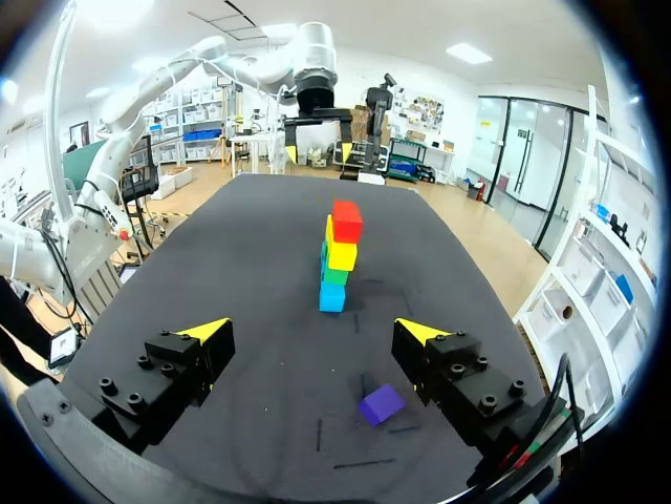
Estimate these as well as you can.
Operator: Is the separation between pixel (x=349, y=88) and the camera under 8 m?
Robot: Yes
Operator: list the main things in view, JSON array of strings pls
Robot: ["stacked coloured blocks", "purple block", "dark tabletop", "gripper jaws with yellow tips", "white robot arm", "white shelving", "glass doors"]
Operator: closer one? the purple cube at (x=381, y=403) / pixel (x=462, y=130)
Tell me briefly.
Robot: The purple cube at (x=381, y=403) is closer.
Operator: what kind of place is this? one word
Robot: Lab
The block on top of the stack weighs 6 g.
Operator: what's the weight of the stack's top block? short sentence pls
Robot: The top block weighs 6 g.
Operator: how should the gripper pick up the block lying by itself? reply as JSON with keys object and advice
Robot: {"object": "purple block", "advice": "Turn the gripper to line up with two opposite side faces, close gently, then lift straight up without hitting the stack."}
